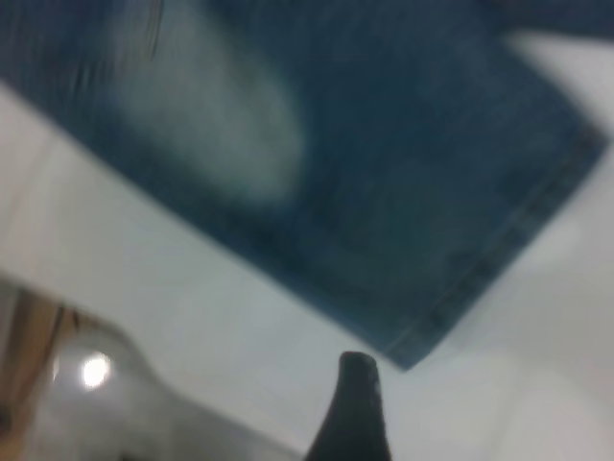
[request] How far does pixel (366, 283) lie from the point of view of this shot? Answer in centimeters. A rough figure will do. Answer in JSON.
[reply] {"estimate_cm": 35}
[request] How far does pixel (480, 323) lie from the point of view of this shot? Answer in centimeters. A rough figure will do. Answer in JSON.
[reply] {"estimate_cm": 33}
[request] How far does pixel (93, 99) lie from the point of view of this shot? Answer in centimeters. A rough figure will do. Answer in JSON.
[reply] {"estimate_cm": 38}
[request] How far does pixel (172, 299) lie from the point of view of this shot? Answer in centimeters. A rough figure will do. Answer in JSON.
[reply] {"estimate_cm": 38}
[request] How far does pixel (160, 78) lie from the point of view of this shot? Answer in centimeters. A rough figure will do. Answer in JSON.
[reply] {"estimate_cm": 37}
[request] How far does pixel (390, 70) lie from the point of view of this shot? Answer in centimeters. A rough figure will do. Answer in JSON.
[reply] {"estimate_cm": 33}
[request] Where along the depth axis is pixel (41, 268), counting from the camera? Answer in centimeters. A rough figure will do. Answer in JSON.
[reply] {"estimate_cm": 41}
